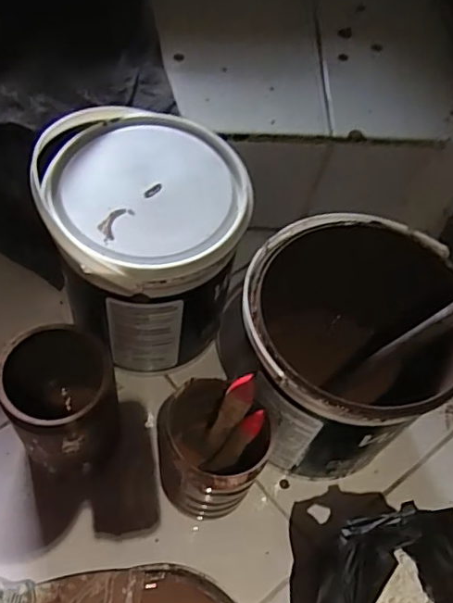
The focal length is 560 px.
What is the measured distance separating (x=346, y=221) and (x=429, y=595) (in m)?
0.332

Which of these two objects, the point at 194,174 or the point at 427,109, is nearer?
the point at 194,174

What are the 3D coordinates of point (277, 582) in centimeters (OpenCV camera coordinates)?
(5.0, 27.3, 51.3)

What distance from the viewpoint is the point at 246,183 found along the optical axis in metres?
0.525

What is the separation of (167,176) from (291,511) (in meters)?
0.347

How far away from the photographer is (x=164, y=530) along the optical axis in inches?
20.56

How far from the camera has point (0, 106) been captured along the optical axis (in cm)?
63.7

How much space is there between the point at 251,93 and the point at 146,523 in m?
0.495

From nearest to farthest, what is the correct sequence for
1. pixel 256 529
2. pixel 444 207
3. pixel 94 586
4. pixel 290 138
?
pixel 94 586, pixel 256 529, pixel 290 138, pixel 444 207

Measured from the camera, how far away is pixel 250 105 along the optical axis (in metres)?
0.689

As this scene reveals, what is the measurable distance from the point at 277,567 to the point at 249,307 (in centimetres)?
26.4

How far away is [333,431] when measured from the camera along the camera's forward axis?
57.3cm

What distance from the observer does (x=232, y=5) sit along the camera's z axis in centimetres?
86.9

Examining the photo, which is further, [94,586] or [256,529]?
[256,529]

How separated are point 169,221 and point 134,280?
6.5 centimetres

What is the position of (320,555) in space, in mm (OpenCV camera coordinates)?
(93, 253, 534)

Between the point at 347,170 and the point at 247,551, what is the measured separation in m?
0.443

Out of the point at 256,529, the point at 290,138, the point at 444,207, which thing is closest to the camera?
the point at 256,529

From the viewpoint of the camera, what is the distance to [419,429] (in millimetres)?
623

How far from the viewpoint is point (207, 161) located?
540mm

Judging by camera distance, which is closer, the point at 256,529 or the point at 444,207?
the point at 256,529

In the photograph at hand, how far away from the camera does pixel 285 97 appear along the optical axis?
2.277ft

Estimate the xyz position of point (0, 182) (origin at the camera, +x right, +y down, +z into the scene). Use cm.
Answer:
(-24.4, -12.3, 60.6)
